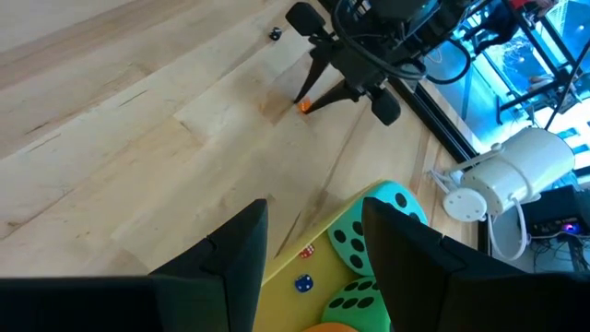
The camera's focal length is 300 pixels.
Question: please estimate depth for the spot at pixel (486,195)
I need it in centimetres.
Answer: 51.5 centimetres

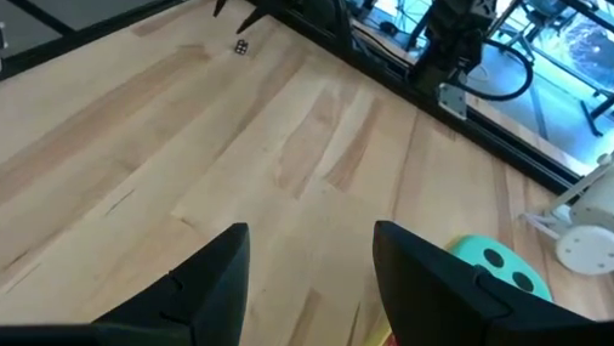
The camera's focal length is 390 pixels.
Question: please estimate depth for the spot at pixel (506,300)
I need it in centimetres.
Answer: 6.6 centimetres

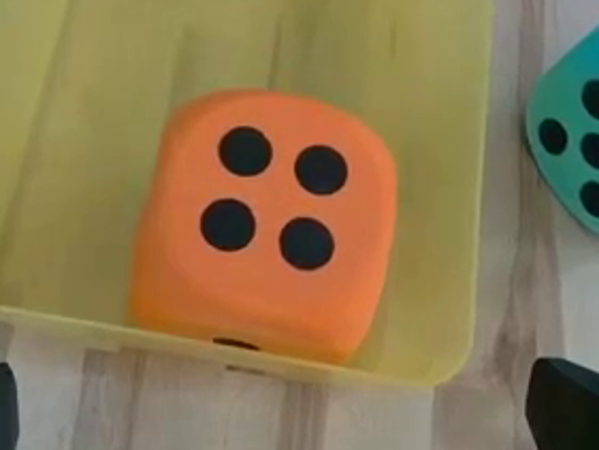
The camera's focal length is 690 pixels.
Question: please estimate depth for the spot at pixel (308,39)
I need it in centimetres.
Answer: 34.4 centimetres

